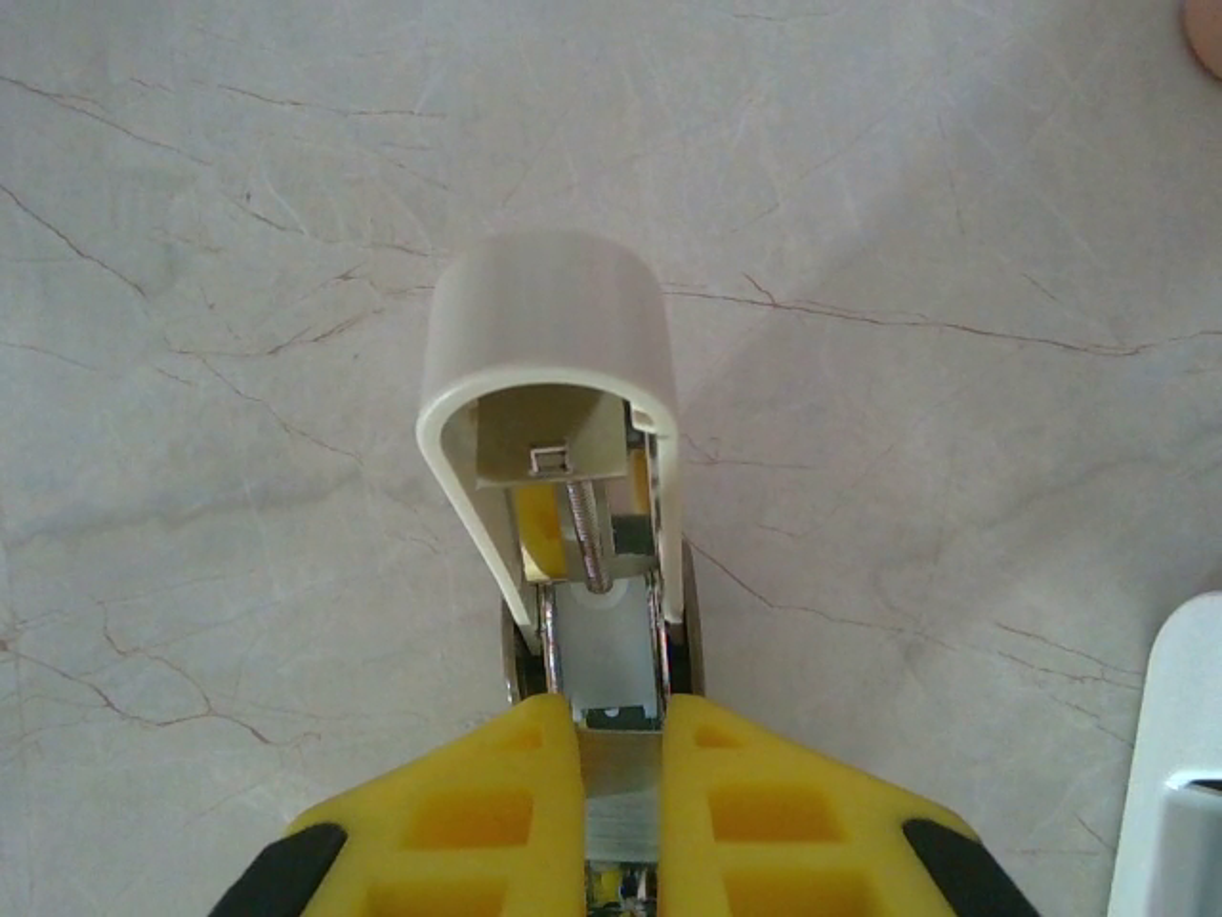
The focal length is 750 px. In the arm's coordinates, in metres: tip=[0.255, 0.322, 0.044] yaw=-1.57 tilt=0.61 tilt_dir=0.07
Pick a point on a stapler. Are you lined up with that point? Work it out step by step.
Stapler: at (554, 325)
Where the gripper would land if it went straight down: (614, 744)
Offset right in the picture ≈ -0.002 m
Offset up in the picture ≈ 0.040 m
Picture right, in the arm's axes = (cos(yaw), sin(yaw)) = (cos(-1.57), sin(-1.57)) = (0.001, -1.000)
Picture up, in the arm's axes = (-sin(yaw), cos(yaw)) = (1.000, 0.001)
Move = offset right × picture right + offset up × picture up = -0.002 × (0.001, -1.000) + 0.040 × (1.000, 0.001) = (0.040, 0.002) m
Target = tip + move = (0.255, 0.322) + (0.040, 0.002) = (0.295, 0.324) m
Length of the move = √(0.040² + 0.002²) = 0.040 m
Lined up (within 0.02 m)? 0.040 ≥ 0.02, so no
